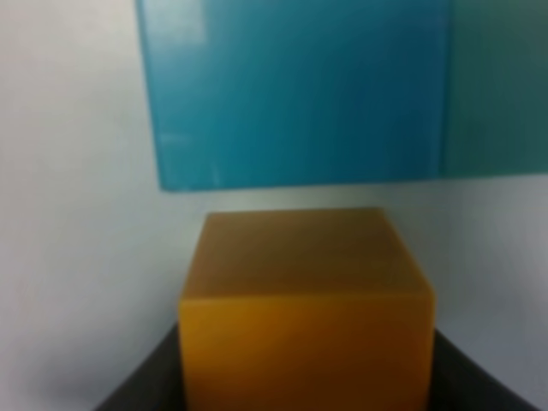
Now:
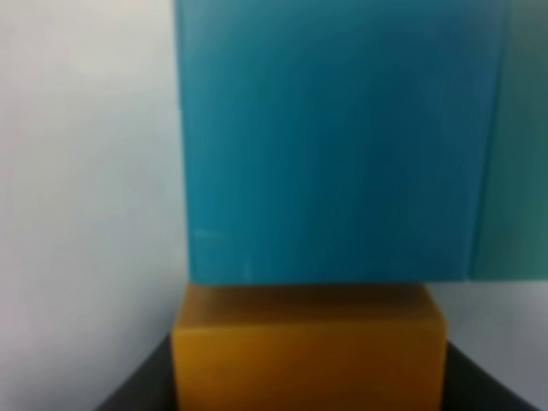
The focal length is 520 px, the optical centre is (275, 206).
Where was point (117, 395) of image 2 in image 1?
on the gripper
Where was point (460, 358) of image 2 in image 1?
on the gripper
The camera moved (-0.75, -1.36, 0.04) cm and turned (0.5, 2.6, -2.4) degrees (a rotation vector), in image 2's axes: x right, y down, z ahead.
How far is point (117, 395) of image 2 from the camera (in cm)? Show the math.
Same point in image 1: it moves with the camera, so can't triangulate
Depth: about 10.2 cm
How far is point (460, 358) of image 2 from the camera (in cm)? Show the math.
Same point in image 1: it moves with the camera, so can't triangulate
Depth: about 11.3 cm
